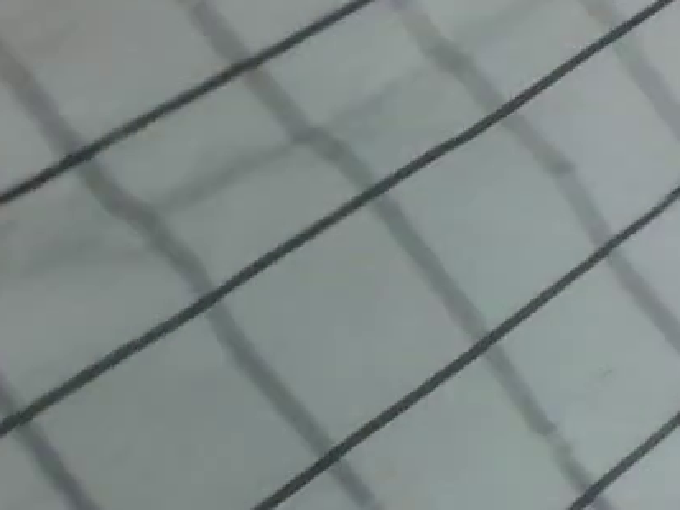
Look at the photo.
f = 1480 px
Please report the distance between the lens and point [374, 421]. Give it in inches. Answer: 11.9
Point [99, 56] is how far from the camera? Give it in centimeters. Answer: 31.4
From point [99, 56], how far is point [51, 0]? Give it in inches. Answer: 0.6
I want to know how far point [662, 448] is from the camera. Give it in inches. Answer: 13.2
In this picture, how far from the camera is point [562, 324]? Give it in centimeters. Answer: 33.9
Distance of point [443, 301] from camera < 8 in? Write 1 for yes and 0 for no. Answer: 0
